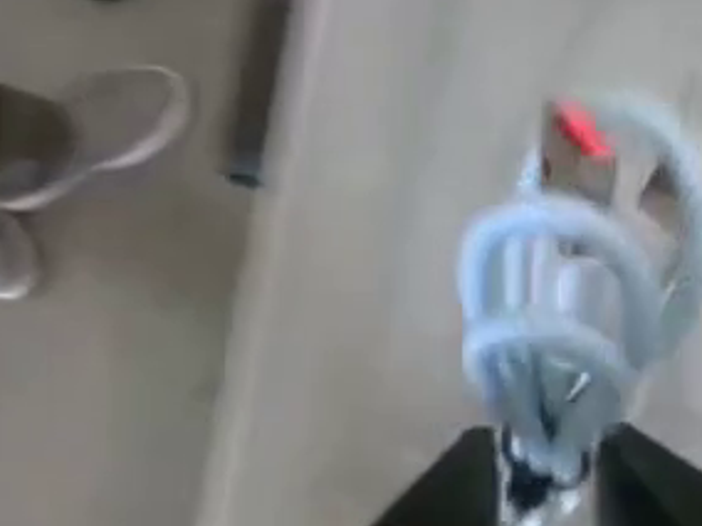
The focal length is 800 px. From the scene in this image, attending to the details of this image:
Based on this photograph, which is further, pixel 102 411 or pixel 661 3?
pixel 102 411

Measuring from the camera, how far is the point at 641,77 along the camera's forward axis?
0.665ft

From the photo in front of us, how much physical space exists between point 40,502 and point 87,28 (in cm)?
53.3

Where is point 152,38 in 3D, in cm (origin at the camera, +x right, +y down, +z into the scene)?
(-21.2, -24.4, 93.7)

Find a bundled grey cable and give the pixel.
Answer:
[567,314]

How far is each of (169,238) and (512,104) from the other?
29.25 inches

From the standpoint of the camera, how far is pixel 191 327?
90.2 cm

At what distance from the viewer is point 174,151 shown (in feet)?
3.00

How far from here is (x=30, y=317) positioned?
3.153ft

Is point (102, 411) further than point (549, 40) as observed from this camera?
Yes

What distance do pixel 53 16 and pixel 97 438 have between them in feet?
1.57

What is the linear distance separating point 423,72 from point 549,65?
3.4 cm

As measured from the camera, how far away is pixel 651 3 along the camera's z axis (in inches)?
7.74

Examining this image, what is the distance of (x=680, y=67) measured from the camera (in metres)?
0.20

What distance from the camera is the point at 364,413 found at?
22.0 cm

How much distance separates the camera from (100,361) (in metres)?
0.93

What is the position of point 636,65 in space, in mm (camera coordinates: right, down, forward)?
(74, -51, 203)

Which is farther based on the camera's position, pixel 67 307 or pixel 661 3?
pixel 67 307
